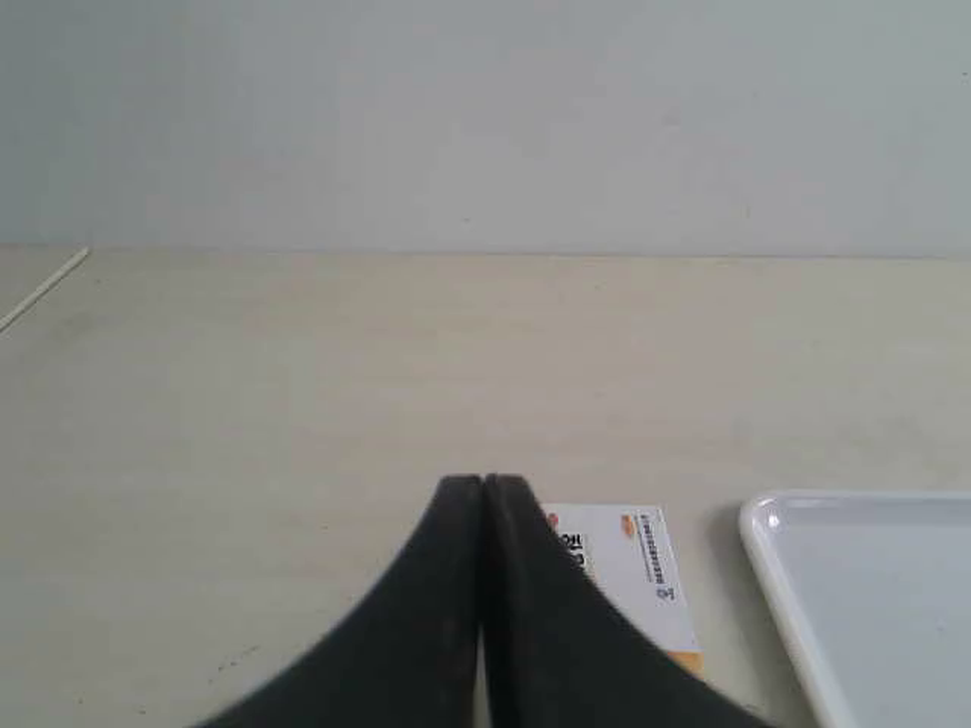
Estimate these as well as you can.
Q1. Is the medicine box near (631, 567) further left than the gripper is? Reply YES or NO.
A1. NO

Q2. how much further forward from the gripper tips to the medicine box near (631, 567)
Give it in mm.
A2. 195

